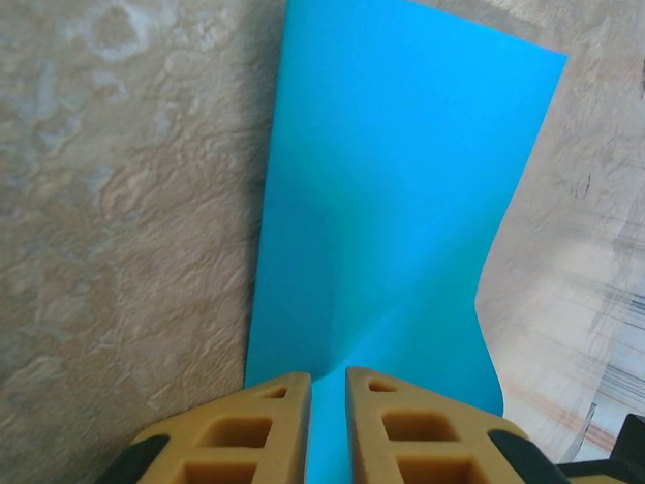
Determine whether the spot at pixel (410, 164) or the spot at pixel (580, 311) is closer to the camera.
spot at pixel (410, 164)
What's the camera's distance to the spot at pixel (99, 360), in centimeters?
5.8
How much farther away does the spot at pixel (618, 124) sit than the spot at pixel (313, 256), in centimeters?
12.7
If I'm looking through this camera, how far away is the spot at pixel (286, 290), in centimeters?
8.0
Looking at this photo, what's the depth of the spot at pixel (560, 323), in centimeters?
26.2
